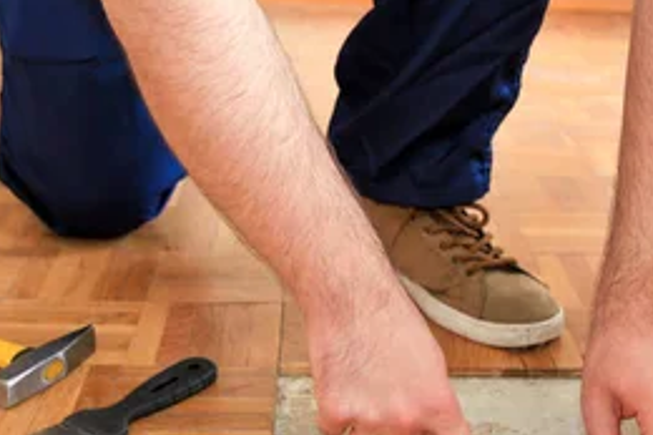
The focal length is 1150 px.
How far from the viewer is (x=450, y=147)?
1238mm

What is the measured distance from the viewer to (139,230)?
1519 mm

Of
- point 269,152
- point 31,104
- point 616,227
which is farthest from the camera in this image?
point 31,104

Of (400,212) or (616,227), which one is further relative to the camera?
(400,212)

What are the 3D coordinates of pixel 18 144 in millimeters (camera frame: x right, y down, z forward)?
(-379, -89, 1443)

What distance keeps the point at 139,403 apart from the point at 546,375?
0.40 metres

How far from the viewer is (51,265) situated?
4.57 ft

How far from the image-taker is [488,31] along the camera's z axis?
3.85 feet

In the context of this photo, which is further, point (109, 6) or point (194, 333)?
point (194, 333)

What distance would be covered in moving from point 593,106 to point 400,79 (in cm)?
106

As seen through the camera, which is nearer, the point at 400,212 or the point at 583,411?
the point at 583,411

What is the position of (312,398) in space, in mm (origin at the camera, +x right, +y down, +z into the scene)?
(-13, 171, 1080)

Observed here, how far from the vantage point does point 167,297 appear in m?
1.31

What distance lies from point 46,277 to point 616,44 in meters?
1.85

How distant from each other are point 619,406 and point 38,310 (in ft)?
2.20

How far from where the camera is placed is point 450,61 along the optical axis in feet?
3.91

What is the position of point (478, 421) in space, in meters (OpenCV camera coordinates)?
(0.14, 0.19, 1.05)

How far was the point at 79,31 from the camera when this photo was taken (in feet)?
4.42

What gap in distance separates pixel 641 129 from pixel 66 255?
0.76m

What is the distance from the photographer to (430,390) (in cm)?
81

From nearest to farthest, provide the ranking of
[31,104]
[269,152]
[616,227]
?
1. [269,152]
2. [616,227]
3. [31,104]

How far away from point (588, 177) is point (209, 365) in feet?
2.84

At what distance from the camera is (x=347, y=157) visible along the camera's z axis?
4.27 ft
